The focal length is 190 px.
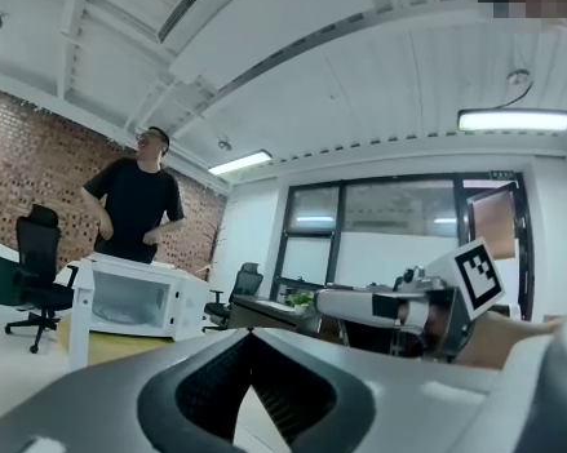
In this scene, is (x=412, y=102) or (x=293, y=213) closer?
(x=412, y=102)

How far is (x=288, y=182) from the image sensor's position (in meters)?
3.522

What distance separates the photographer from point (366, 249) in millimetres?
2683

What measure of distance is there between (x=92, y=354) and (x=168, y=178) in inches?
43.14

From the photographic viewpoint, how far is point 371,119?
2.134 m

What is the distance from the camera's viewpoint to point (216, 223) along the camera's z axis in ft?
12.480

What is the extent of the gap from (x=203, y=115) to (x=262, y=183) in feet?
5.748

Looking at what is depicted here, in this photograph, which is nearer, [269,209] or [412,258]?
[412,258]

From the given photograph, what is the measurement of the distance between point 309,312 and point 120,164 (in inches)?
70.13

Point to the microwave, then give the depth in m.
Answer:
[136, 301], 0.656 m

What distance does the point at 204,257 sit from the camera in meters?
3.547

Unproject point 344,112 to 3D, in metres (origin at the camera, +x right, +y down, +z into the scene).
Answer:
(0.735, -1.330, 2.120)

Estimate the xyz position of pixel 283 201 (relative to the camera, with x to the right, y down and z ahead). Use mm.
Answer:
(4, -438, 3459)

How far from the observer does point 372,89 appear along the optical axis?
1.737 meters

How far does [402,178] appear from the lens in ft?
8.829

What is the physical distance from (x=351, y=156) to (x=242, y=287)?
252.3 centimetres

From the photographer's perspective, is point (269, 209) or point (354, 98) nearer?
point (354, 98)

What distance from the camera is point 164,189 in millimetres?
1119
